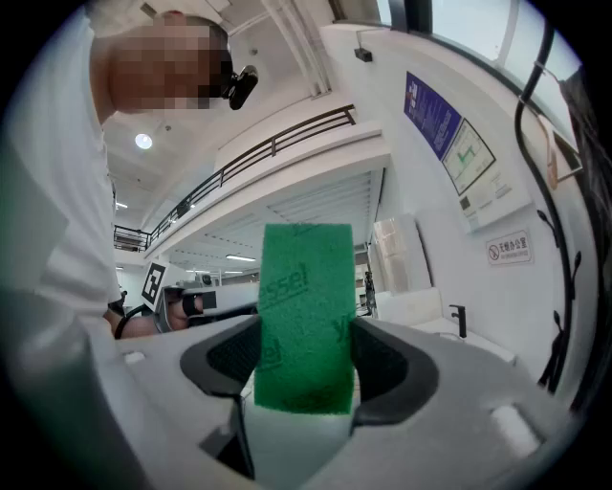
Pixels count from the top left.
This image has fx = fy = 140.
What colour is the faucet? The faucet is black.
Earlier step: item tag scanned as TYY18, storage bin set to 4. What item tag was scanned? The scanned item tag was TYY18.
Depth reading at the spot at (323, 150)? No need to be exact. Reply in plain English. Depth: 1.6m.
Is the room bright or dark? The room is brightly lit.
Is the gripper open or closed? Closed on an object
